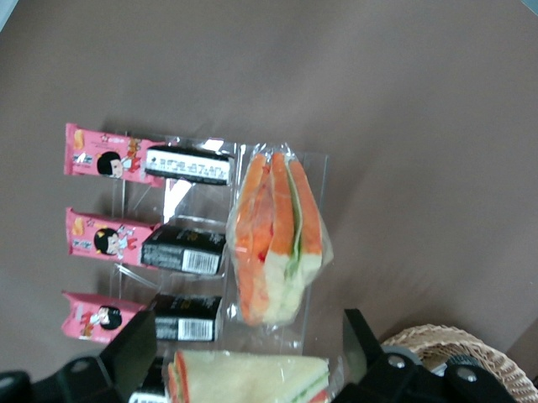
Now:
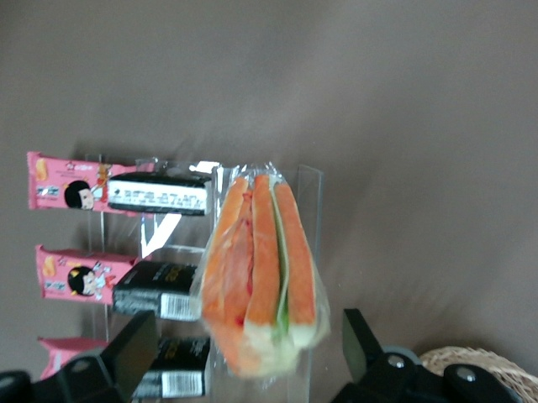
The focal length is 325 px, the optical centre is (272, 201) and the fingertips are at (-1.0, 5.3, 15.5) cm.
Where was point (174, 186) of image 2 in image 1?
[202, 158]
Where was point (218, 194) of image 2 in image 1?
[240, 167]
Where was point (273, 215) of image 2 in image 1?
[288, 182]
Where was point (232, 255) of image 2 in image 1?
[257, 208]
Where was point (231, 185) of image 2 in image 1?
[252, 159]
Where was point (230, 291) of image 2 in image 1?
[257, 231]
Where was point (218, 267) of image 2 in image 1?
[247, 215]
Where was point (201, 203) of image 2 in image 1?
[224, 174]
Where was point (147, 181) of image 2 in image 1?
[180, 152]
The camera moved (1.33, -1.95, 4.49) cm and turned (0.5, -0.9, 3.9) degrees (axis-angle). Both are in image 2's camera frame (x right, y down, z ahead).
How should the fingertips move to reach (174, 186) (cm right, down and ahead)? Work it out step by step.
Match in image 1: (202, 158)
Lens distortion: small
With the camera's turn undone = (202, 158) rotated by (-0.5, 0.9, -3.9) degrees = (205, 166)
Disparity in x = 205 − 174 = 31 px
Pixels from centre = 205 − 272 = -67 px
Depth = (focal length × move right − pixels from centre × move ahead) / disparity = (325 × 1.33 − (-67) × 4.49) / 31 = (432.25 − (-300.83)) / 31 = 733.08 / 31 = 23.6 cm
Right of the camera = (x − centre x) × depth / focal length = (174 − 272) × 23.6 / 325 = -7.1 cm
Down from the camera = (y − centre y) × depth / focal length = (186 − 201) × 23.6 / 325 = -1.1 cm
From the fingertips = (right, down, depth) − fingertips = (-7.1, -1.1, 23.6) − (-1.0, 5.3, 15.5) = (-6.1, -6.4, 8.1) cm
Between the fingers? no
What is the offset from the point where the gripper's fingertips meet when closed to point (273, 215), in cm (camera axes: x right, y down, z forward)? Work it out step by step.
Match in image 1: (288, 182)
Lens distortion: small
With the camera's turn undone = (288, 182) rotated by (-0.5, 0.9, -3.9) degrees = (292, 184)
Disparity in y = 184 − 215 = -31 px
Pixels from centre = 184 − 201 = -17 px
Depth = (focal length × move down − pixels from centre × move ahead) / disparity = (325 × (-1.95) − (-17) × 4.49) / (-31) = (-633.75 − (-76.33)) / (-31) = -557.42 / (-31) = 18.0 cm
Right of the camera = (x − centre x) × depth / focal length = (273 − 272) × 18.0 / 325 = 0.1 cm
Down from the camera = (y − centre y) × depth / focal length = (215 − 201) × 18.0 / 325 = 0.8 cm
From the fingertips = (right, down, depth) − fingertips = (0.1, 0.8, 18.0) − (-1.0, 5.3, 15.5) = (1.1, -4.5, 2.5) cm
Between the fingers? no
